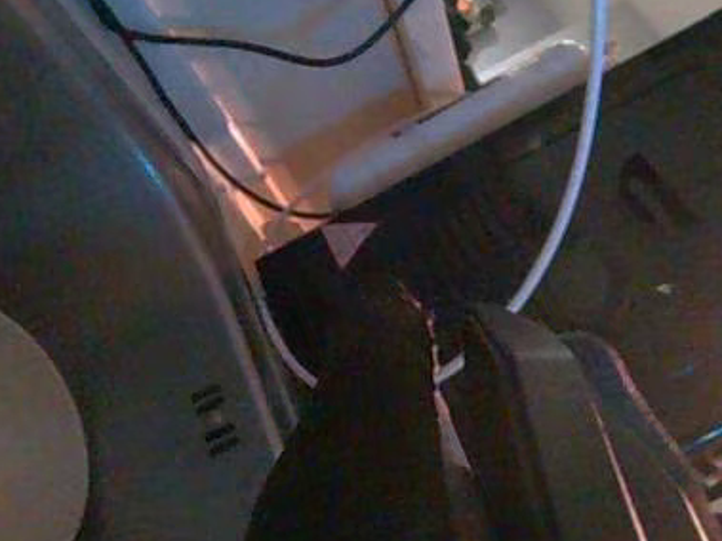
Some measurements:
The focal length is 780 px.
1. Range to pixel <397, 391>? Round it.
Estimated at 0.07 m.
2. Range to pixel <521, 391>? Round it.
Estimated at 0.07 m.
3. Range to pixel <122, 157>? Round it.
Estimated at 0.48 m.
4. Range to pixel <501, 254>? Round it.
Estimated at 0.54 m.
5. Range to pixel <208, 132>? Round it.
Estimated at 0.66 m.
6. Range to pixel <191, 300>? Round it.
Estimated at 0.49 m.
